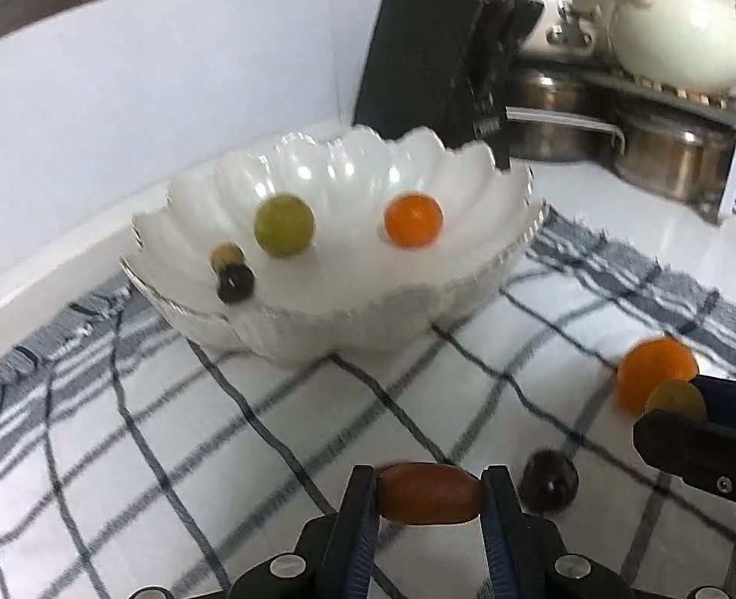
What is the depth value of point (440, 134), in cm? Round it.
40
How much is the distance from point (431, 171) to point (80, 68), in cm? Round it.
32
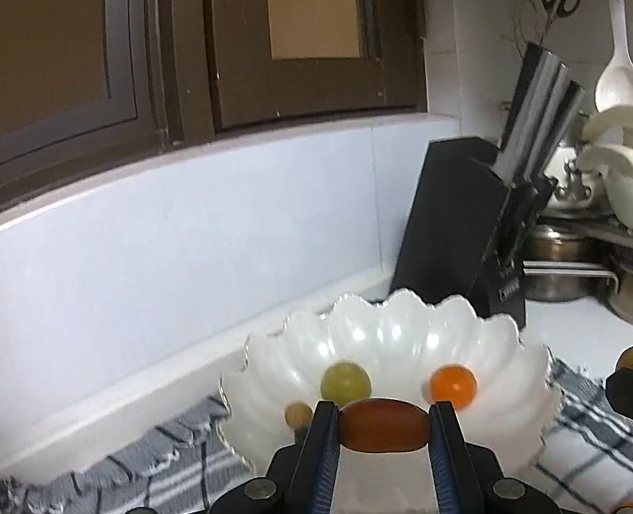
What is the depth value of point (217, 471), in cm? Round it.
32
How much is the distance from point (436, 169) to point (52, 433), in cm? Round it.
48
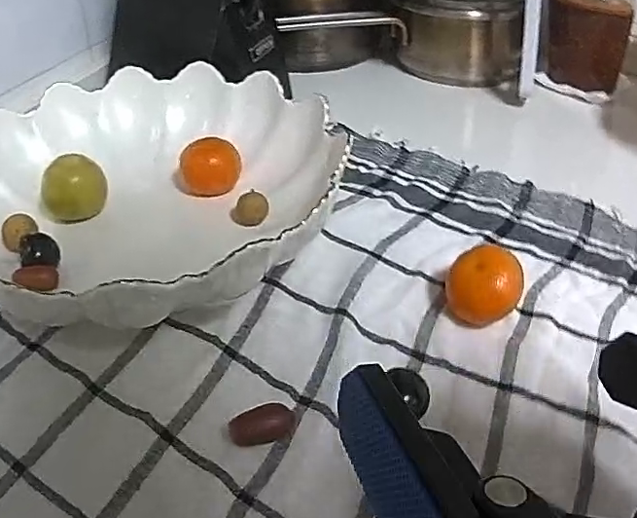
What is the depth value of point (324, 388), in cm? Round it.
31
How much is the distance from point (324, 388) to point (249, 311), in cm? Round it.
7
